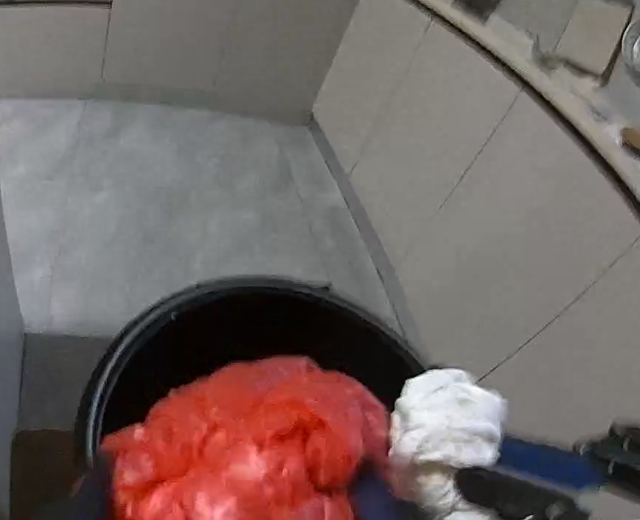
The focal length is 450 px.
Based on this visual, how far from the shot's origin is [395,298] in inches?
52.82

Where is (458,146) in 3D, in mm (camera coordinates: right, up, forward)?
(366, 301, 1114)

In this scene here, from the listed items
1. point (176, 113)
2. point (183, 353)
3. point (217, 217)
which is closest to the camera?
point (183, 353)

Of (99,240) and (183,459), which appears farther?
(99,240)

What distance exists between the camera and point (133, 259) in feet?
3.58

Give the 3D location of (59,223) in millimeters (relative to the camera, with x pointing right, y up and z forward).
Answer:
(-691, 123, 1073)

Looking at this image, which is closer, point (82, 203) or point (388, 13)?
point (82, 203)

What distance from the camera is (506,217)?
972 millimetres

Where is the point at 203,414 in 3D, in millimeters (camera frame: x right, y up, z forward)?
(-30, -39, 108)

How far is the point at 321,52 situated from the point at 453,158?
0.83m

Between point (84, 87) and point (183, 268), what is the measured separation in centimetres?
94.8

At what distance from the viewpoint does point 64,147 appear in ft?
4.22

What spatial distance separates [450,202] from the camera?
44.96 inches

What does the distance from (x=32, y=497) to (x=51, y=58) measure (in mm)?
1588

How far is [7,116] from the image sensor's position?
1.30 m

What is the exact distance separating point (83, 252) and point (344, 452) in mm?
1124

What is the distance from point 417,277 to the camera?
4.097 ft

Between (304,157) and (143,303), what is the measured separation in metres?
0.96

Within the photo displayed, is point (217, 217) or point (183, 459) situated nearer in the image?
point (183, 459)

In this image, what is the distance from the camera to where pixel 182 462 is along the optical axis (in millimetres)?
95

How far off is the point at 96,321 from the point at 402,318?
0.84 metres

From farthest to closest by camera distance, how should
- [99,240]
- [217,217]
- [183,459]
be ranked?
[217,217] → [99,240] → [183,459]

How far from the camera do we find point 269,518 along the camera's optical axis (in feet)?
0.28
